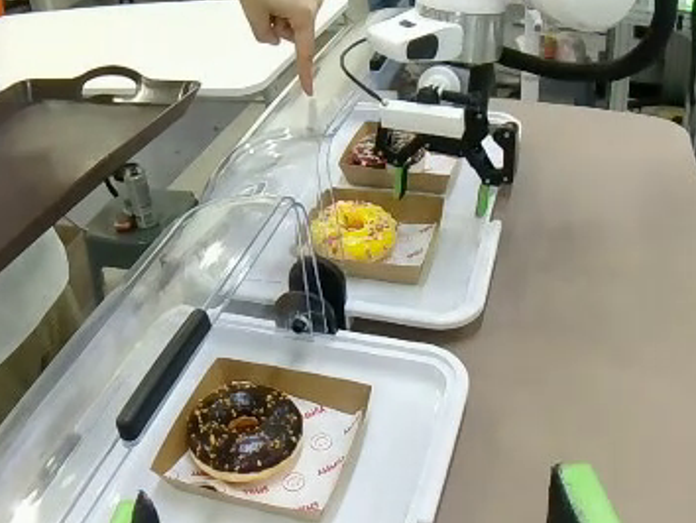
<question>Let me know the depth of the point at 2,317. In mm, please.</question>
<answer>746</answer>
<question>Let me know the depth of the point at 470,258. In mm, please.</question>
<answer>748</answer>
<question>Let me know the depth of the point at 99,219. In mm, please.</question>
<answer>1790</answer>
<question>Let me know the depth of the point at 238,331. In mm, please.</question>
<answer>658</answer>
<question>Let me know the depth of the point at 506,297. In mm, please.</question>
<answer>707</answer>
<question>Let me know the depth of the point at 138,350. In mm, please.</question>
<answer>408</answer>
